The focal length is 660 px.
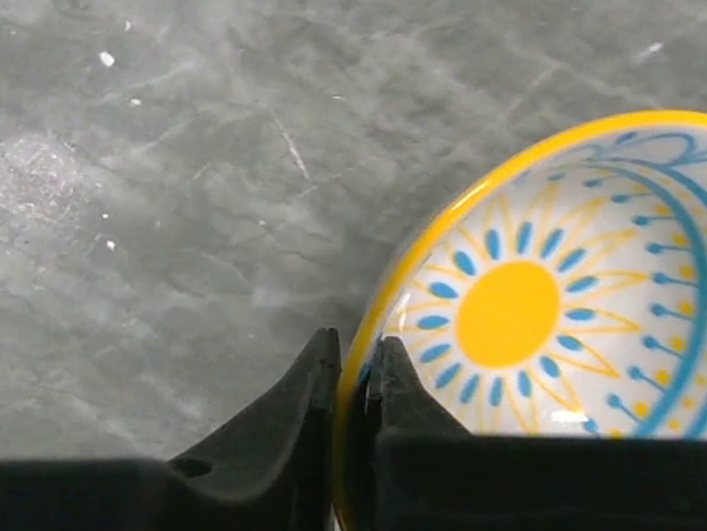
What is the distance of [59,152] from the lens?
6.16 inches

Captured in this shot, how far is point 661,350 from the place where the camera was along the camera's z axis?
0.178 meters

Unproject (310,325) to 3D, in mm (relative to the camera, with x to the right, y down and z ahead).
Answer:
(-12, 17, 182)

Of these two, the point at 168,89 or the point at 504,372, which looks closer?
the point at 168,89

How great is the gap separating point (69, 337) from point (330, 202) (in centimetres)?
7.7

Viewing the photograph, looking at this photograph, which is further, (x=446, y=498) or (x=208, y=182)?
(x=208, y=182)

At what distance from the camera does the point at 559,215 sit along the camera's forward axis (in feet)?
0.547

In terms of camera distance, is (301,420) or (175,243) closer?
(301,420)

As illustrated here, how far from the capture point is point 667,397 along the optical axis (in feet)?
0.582

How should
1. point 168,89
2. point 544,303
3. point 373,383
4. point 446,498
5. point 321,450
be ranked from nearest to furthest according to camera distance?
point 446,498, point 321,450, point 373,383, point 168,89, point 544,303

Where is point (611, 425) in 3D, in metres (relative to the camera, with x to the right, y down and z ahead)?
(0.073, 0.045, 0.181)

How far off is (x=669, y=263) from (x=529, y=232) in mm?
40

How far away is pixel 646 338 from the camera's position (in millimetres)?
178

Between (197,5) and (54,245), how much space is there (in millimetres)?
68

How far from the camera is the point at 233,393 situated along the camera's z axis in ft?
0.609

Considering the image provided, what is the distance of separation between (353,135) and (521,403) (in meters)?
0.088

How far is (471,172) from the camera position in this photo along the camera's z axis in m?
0.172

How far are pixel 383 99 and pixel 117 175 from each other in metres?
0.067

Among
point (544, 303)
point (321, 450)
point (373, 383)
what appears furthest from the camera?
point (544, 303)

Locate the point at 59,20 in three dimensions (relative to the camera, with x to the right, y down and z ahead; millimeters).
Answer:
(-65, -54, 147)

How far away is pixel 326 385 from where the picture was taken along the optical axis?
110 mm

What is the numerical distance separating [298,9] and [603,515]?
14.2 cm

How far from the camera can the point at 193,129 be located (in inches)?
6.26
